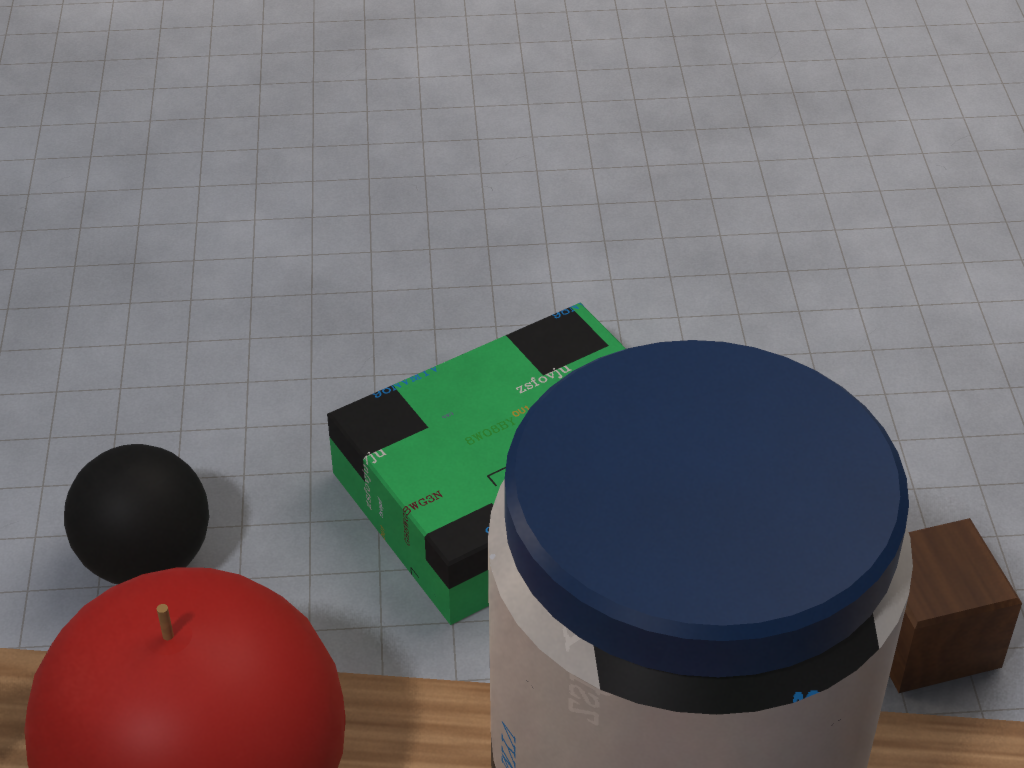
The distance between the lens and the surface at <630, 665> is 34.5 cm.
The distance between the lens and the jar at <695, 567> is 34.2 cm.
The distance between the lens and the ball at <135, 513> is 49.5 cm.
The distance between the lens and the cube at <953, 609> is 47.7 cm.
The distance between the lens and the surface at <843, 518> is 35.0 cm.
